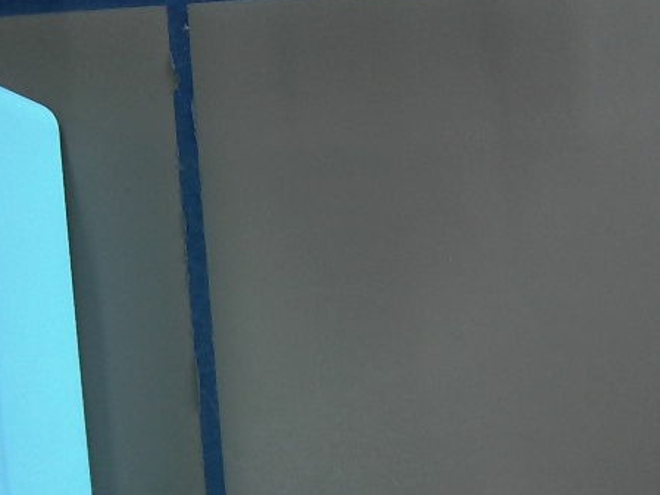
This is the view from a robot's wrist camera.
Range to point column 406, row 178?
33.8 cm
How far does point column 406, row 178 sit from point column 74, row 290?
17.6 cm
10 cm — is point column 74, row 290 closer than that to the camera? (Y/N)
N
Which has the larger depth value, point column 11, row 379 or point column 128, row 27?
point column 128, row 27
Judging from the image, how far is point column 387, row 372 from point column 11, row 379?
17.0 cm
